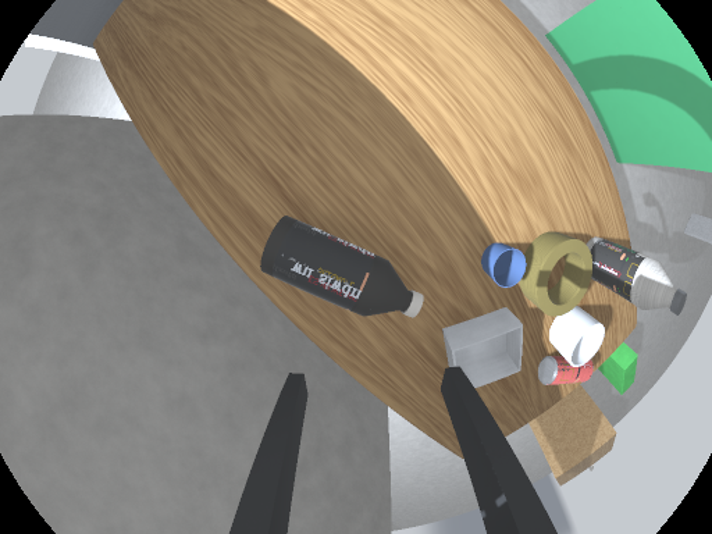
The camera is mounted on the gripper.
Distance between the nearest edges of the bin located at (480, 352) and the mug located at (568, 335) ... 8.8 cm
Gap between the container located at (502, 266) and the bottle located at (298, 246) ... 8.9 cm
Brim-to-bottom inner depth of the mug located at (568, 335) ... 6.2 cm
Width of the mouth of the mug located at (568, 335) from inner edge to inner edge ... 7.5 cm
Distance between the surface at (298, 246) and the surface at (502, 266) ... 25.9 cm
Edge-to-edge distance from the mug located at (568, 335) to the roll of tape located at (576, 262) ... 4.0 cm
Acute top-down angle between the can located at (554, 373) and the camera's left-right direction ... 11°
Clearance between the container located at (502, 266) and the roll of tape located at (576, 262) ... 1.8 cm
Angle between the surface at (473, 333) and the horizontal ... 90°
